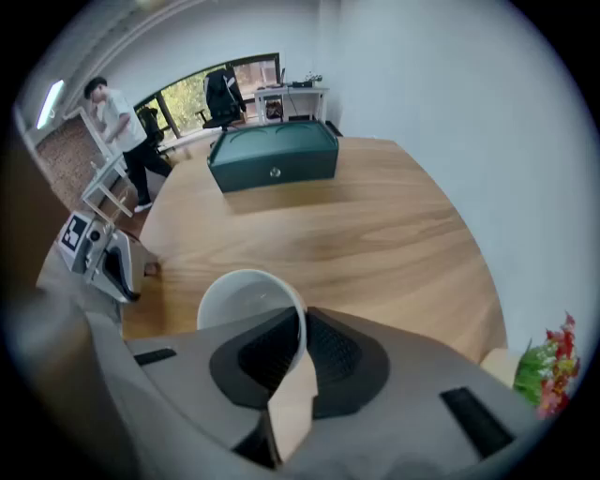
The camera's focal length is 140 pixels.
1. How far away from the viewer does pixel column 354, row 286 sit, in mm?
Around 180 mm.
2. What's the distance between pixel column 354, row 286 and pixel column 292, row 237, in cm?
Around 11.6 cm.
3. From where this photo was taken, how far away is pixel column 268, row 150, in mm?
Around 231 mm.
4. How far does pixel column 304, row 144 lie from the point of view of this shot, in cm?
Around 24.0 cm.
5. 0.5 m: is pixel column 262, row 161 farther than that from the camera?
No.
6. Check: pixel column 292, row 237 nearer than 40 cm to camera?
Yes.
